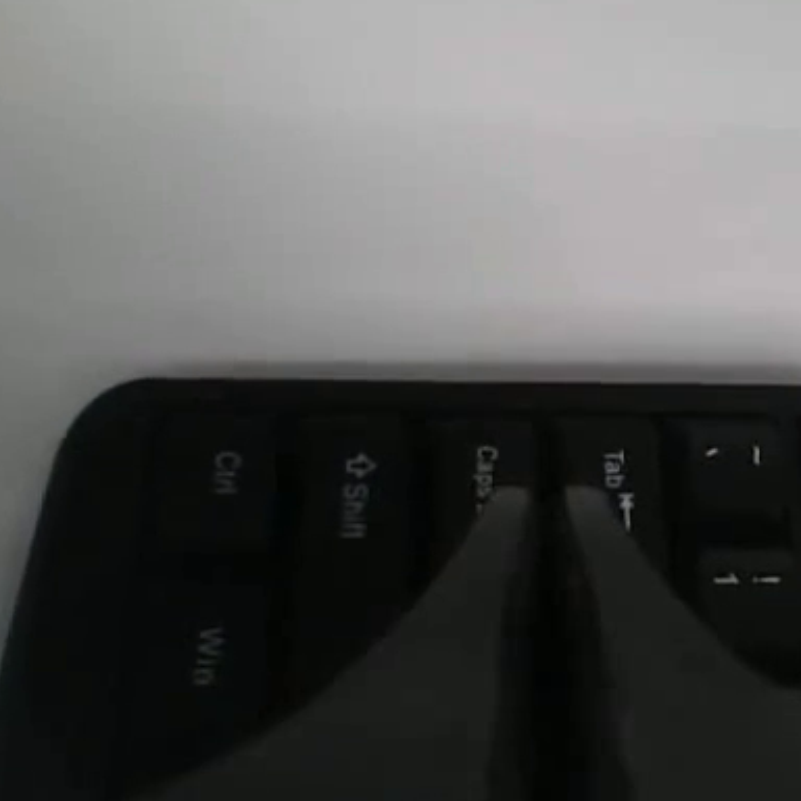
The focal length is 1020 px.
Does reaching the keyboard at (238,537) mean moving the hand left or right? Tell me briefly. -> I'm going with left.
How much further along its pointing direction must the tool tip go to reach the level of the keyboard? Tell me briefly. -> That'd be 0.023 m.
